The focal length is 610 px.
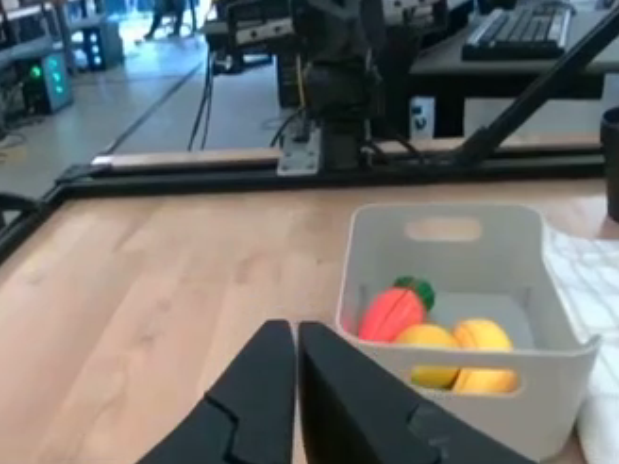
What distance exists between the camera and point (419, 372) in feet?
1.12

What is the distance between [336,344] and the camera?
9.5 centimetres

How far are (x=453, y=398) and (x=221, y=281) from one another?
0.28 m

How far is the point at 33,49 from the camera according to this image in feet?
13.57

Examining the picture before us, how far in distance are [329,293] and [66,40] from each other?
471.0 cm

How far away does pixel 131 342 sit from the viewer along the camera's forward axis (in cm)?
47.3

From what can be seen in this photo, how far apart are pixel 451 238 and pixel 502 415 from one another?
7.48 inches

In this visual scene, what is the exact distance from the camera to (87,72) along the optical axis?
526.1 cm

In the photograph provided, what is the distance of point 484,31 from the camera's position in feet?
3.72

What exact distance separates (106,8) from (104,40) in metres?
0.32

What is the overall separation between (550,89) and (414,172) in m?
0.17

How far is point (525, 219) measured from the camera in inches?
18.55

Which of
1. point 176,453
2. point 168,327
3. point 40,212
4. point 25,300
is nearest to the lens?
point 176,453

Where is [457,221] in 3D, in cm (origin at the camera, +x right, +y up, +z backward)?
(12.1, 0.8, -52.3)

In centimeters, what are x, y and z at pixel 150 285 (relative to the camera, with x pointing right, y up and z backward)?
(-14.8, -5.0, -55.2)

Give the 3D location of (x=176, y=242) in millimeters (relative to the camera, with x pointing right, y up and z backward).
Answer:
(-141, -11, -633)

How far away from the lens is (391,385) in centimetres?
8.0

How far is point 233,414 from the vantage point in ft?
0.23

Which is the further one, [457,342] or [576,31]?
[576,31]

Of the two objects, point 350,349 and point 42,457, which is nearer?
point 350,349

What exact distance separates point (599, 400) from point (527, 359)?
0.08m

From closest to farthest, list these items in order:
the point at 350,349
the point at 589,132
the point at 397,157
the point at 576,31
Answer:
the point at 350,349 < the point at 397,157 < the point at 589,132 < the point at 576,31

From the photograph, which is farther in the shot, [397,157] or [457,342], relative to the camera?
[397,157]
